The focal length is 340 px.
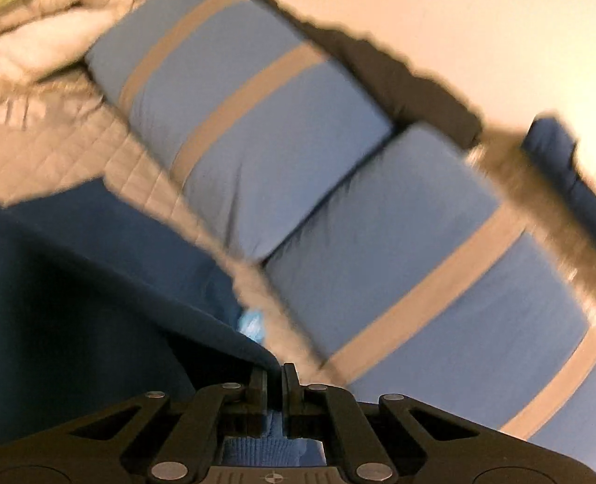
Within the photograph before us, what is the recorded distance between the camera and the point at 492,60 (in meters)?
0.611

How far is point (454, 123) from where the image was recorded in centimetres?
44.8

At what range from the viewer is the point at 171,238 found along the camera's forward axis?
16.84 inches

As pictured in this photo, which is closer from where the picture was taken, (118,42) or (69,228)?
(69,228)

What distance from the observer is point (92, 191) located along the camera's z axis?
39.9 cm

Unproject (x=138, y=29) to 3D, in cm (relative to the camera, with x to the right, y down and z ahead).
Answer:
(-28.5, -41.4, 52.2)

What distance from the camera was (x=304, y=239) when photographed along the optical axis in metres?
0.467

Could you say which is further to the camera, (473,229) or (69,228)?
(473,229)

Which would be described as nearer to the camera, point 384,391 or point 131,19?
point 384,391

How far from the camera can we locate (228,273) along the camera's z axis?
0.442 m

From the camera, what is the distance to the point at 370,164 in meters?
0.453

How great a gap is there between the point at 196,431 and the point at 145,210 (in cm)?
46.1

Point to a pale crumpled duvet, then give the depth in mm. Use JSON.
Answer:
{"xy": [29, 32], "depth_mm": 412}

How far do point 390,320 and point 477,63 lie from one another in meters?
0.616

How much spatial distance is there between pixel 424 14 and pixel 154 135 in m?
0.665

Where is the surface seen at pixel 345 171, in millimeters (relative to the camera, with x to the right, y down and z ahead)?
(66, -98, 477)

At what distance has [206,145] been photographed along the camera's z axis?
0.494 meters

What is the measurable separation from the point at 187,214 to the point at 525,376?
1.725ft
